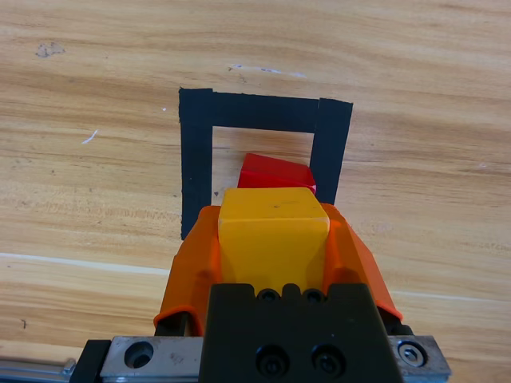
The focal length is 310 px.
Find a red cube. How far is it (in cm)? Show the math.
Pixel: (275, 171)
Edges: (241, 170), (312, 176)
Apparent span = sqrt((312 - 241)^2 + (176 - 170)^2) = 71 px
Physical span: about 4.2 cm
Depth = focal length * physical span / apparent span = 310 * 4.2 / 71 = 18.3 cm
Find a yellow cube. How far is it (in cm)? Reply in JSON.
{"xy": [274, 228], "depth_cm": 11.4}
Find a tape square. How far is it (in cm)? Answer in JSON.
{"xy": [196, 159], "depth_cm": 20.0}
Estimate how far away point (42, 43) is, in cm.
17.9
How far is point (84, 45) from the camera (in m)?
0.178
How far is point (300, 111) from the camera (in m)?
0.186
